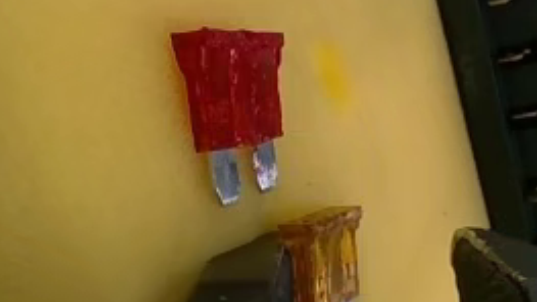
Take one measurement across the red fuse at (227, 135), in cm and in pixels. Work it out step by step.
True size ≈ 2.0 cm
Endpoints: (227, 31), (227, 203)
Size in the image = 203 - 31 = 172 px
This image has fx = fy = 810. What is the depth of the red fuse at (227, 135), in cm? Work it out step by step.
Distance = focal length * true size / size in the image = 810 * 2.0 / 172 = 9.4 cm
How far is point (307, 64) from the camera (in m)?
0.120
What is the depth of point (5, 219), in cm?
6.7
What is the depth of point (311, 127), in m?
0.118
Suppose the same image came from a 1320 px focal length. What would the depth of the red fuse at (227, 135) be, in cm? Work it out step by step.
Distance = focal length * true size / size in the image = 1320 * 2.0 / 172 = 15.3 cm
